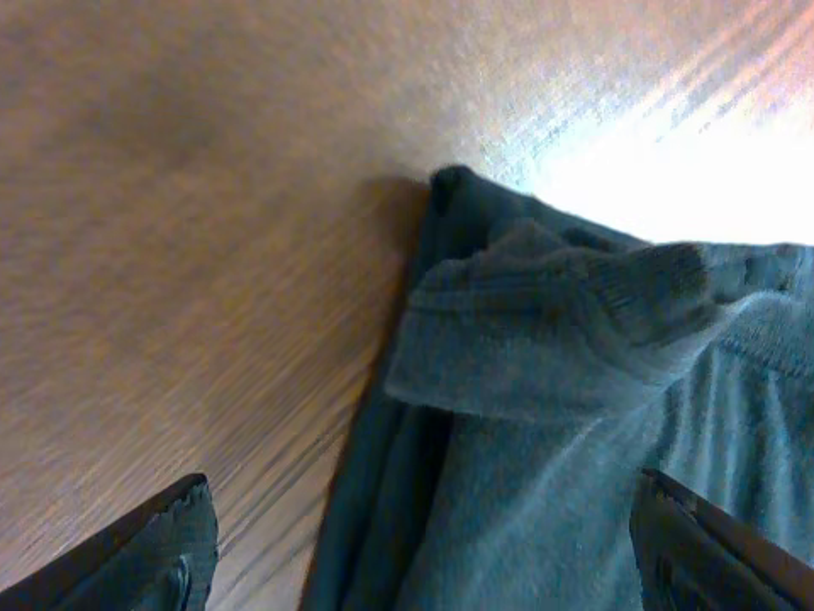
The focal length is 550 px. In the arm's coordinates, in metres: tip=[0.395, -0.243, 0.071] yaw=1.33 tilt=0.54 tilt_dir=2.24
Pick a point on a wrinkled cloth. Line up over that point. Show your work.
Wrinkled cloth: at (601, 355)
Spot straight below the gripper: (333, 404)
Gap right in the image ≈ 0.047 m
Gap up in the image ≈ 0.023 m
Image right, in the arm's axes = (cos(yaw), sin(yaw)) = (cos(1.33), sin(1.33)) = (0.238, 0.971)
Image up, in the arm's axes = (-sin(yaw), cos(yaw)) = (-0.971, 0.238)
Move = gap right × image right + gap up × image up = 0.047 × (0.238, 0.971) + 0.023 × (-0.971, 0.238) = (-0.011, 0.051) m
Goal = tip + move = (0.395, -0.243) + (-0.011, 0.051) = (0.384, -0.192) m
Length of the move = √((-0.011)² + 0.051²) = 0.052 m
Lined up already (within 0.02 m)? 0.052 ≥ 0.02, so no
